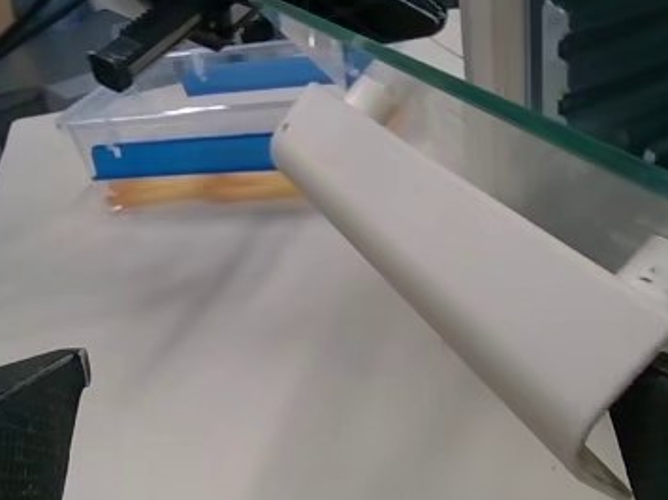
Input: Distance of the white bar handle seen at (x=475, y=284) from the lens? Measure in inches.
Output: 4.2 inches
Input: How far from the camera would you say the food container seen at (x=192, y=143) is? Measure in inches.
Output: 17.6 inches
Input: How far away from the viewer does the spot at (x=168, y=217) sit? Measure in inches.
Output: 18.2 inches
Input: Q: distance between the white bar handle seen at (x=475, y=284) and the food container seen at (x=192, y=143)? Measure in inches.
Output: 14.2 inches
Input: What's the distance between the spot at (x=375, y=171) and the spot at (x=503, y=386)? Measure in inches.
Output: 2.0 inches
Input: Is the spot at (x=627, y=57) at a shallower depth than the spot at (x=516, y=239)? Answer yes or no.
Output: no
